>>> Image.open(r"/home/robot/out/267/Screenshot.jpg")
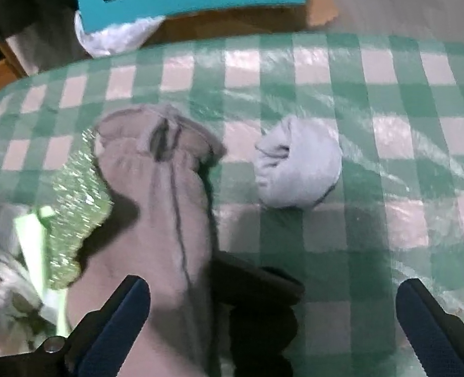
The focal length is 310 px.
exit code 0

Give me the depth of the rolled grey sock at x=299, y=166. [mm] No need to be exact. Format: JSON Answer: {"answer_mm": 186}
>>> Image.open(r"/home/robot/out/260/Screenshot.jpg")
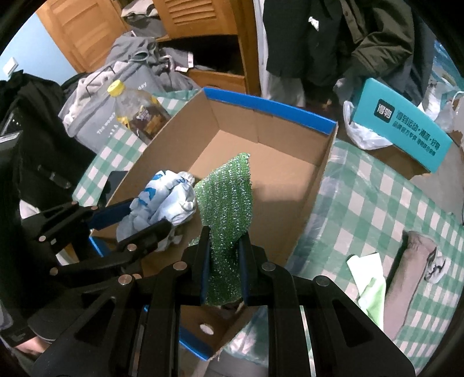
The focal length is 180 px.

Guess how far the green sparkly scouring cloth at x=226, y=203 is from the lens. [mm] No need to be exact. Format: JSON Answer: {"answer_mm": 119}
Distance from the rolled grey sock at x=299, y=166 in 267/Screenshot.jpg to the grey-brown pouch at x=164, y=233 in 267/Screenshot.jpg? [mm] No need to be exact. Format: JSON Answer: {"answer_mm": 92}
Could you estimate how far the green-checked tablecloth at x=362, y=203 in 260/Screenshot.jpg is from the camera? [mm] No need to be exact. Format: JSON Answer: {"answer_mm": 239}
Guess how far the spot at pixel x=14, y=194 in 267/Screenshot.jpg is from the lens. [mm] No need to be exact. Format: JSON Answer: {"answer_mm": 255}
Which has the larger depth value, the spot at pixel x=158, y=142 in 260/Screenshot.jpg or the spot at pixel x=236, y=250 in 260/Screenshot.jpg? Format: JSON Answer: {"answer": "spot at pixel x=158, y=142 in 260/Screenshot.jpg"}
